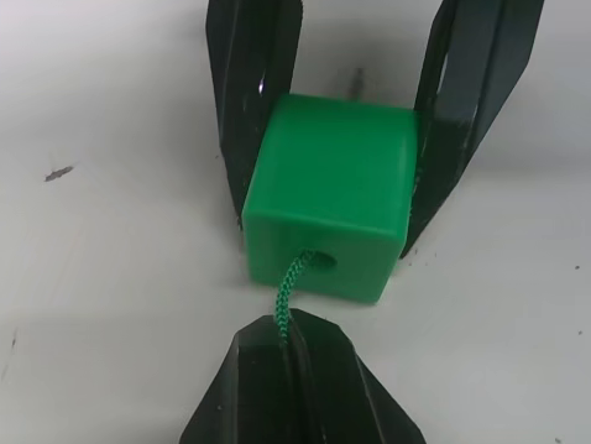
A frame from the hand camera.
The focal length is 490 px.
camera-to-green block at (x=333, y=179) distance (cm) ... 8.7
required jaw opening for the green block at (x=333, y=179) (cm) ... 2.8
